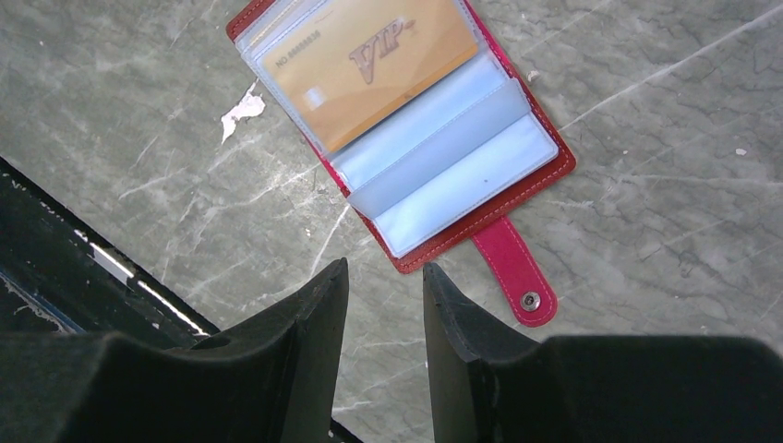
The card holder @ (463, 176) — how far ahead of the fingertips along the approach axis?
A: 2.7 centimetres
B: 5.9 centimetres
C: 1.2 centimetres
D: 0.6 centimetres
B
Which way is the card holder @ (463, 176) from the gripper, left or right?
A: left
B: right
B
